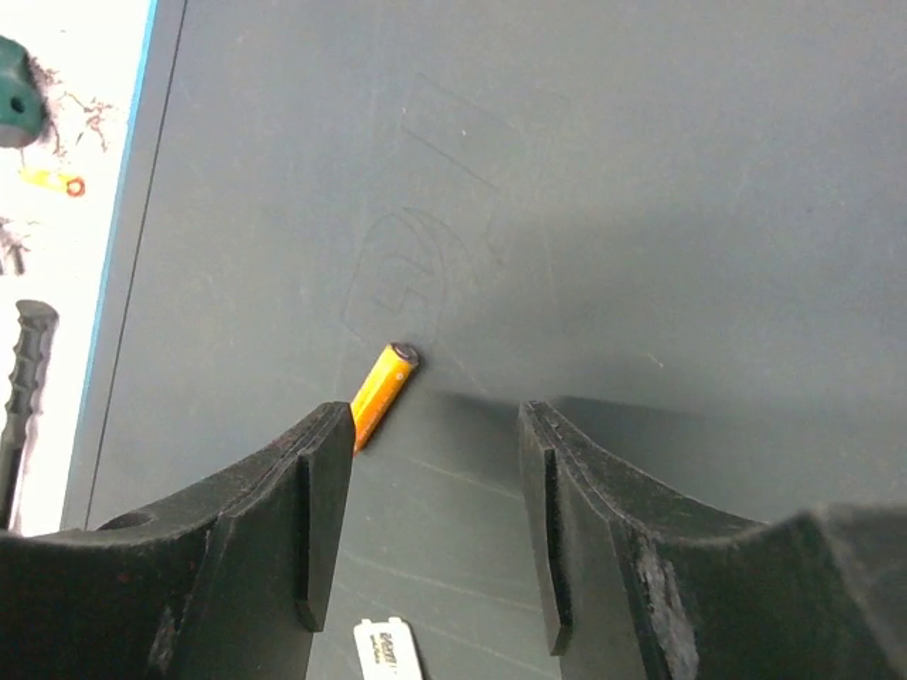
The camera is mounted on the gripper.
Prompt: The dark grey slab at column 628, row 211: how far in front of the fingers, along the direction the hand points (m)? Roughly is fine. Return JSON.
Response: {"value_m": 0.04}

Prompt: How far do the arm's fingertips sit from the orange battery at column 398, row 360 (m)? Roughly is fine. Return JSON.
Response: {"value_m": 0.03}

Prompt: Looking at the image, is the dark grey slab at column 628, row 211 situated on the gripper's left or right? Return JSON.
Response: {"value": "right"}

